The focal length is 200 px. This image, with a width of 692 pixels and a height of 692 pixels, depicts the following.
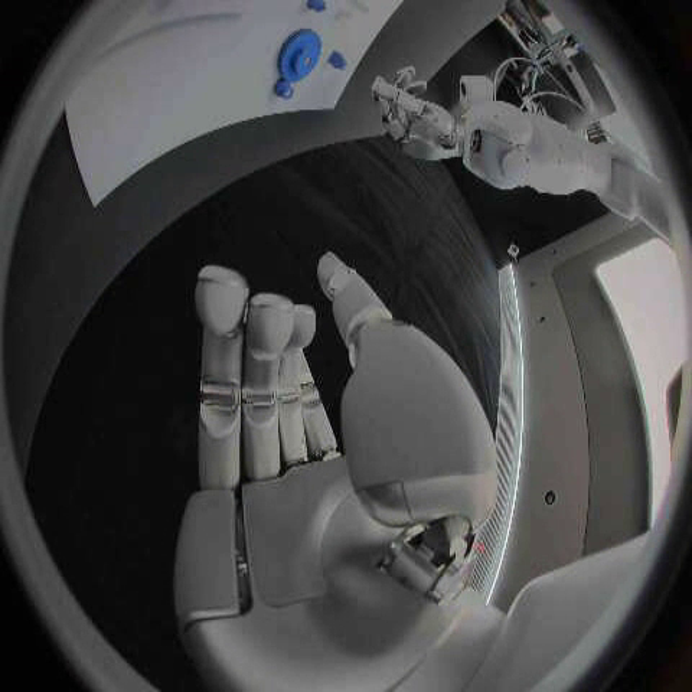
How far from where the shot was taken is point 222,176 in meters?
0.22

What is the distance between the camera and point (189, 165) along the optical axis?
15.6 centimetres

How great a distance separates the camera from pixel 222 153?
187 millimetres
